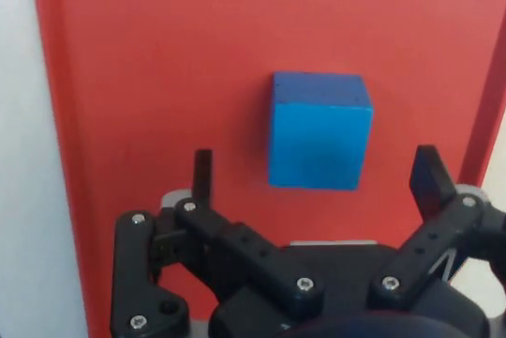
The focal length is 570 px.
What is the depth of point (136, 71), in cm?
33.2
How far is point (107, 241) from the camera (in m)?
0.40
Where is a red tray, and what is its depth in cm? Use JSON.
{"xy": [156, 80], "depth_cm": 33.4}
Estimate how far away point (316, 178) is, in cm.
27.7
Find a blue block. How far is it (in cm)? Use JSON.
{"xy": [320, 124], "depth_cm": 26.1}
